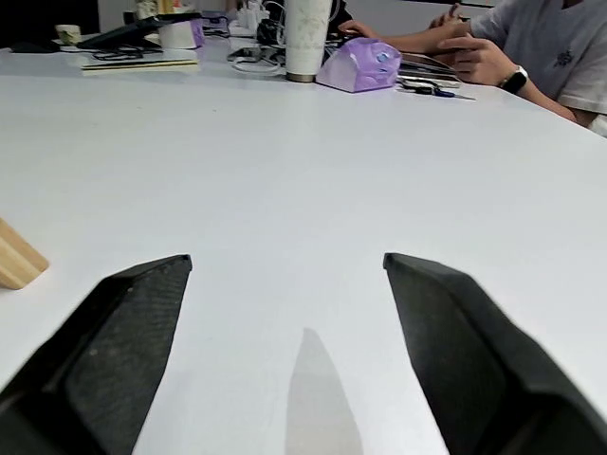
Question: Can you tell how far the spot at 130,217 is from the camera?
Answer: 18.5 centimetres

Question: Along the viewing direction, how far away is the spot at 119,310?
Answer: 6.3 centimetres

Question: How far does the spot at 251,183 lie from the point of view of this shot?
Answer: 22.7 centimetres

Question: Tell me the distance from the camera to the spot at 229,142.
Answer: 28.5 centimetres

